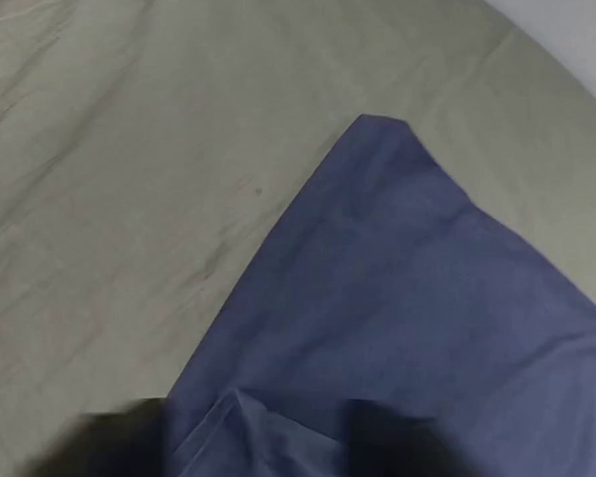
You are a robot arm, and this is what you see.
**Check which of pixel column 422, row 93 and pixel column 17, row 132 is farther from the camera.**
That would be pixel column 422, row 93.

**Tell me the distance between the camera and pixel column 48, row 314.**
That's 6.5 inches.

**Of pixel column 378, row 32 and pixel column 232, row 130, which one is farther from the camera?**
pixel column 378, row 32

**What's the depth to pixel column 88, row 213?**
7.4 inches or so.

**At what distance from the camera does pixel column 187, row 69 appear?**
Depth: 9.0 inches.

